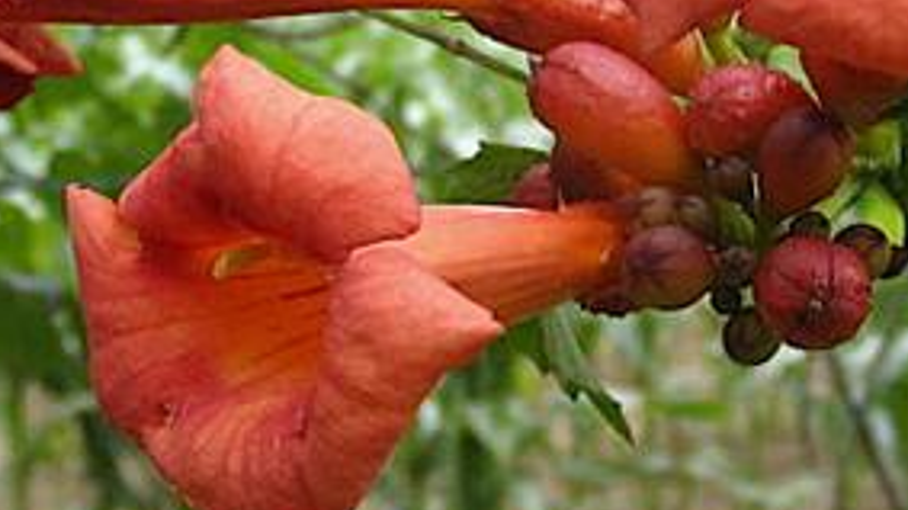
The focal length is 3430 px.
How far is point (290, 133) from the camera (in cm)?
32.0
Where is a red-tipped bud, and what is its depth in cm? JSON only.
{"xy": [563, 8], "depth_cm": 35.3}
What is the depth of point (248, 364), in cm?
33.3
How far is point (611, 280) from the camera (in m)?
0.337
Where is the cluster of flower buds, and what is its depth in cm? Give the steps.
Location: (710, 197)
Opposite edges: (534, 72), (867, 306)
Size in the image = sqrt((867 - 534)**2 + (306 - 72)**2) = 407 px
Physical size ~ 4.0 cm
Depth = focal length * physical size / size in the image = 3430 * 4.0 / 407 = 33.7 cm
